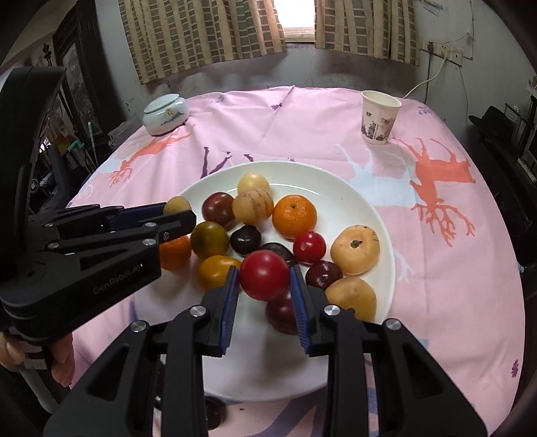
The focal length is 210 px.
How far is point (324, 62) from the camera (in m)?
0.752
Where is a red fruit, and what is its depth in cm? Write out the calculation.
Position in the image: (263, 273)
Edges: (245, 257), (281, 293)
Span in pixels = sqrt((281 - 245)**2 + (293 - 257)**2) = 51 px
Physical span ~ 3.0 cm
Depth = focal length * physical span / span in pixels = 210 * 3.0 / 51 = 12.4 cm
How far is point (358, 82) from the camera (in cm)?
77.6
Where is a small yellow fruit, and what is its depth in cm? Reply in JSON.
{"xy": [178, 204], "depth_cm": 15.9}
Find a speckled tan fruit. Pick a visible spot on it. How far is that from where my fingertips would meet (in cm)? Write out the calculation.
Where the fingertips would meet: at (267, 276), depth ~ 12.9 cm
Speckled tan fruit: at (254, 205), depth ~ 19.1 cm
Forward = object depth - fingertip depth = 19.1 - 12.9 = 6.2 cm
Right of the fingertips ~ -1.2 cm
Down from the fingertips ~ -5.0 cm
Total distance = sqrt(forward**2 + right**2 + down**2) = sqrt(6.2**2 + (-1.2)**2 + (-5.0)**2) = 8.1 cm
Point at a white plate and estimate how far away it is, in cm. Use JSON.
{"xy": [265, 364], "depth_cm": 14.0}
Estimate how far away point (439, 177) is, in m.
0.228
